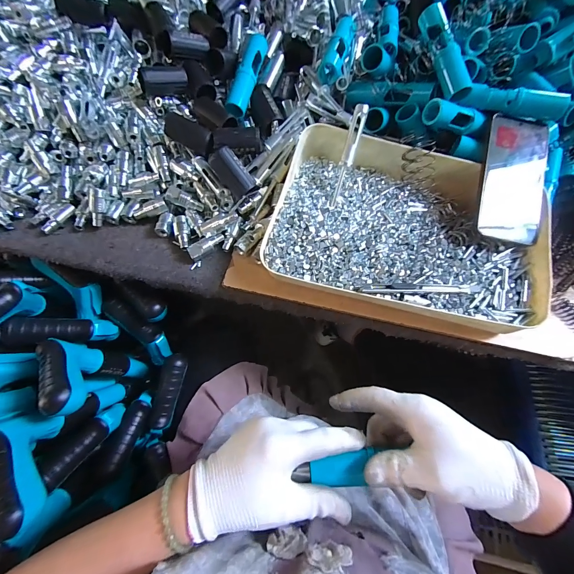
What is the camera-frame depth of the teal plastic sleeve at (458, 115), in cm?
38.1
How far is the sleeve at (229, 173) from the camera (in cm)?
39.9
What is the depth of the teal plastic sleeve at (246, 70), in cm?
44.1
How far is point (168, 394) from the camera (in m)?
0.45
